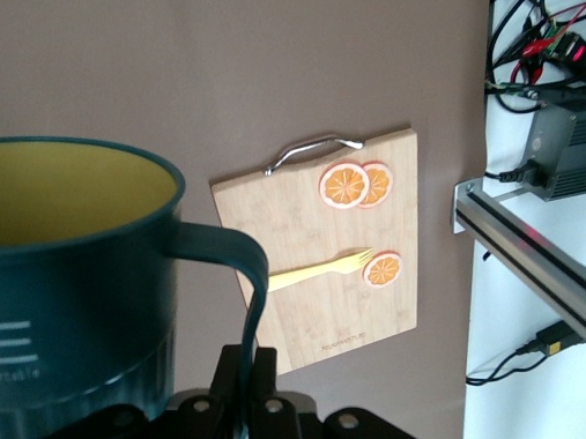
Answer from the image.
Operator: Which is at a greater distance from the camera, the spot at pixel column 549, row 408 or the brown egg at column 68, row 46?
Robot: Brown egg not visible.
Operator: Which of the spot at pixel column 156, row 119 and the spot at pixel column 34, row 403 is at the greater distance from the camera?
Robot: The spot at pixel column 156, row 119.
Operator: Does this frame include the cup?
Robot: Yes.
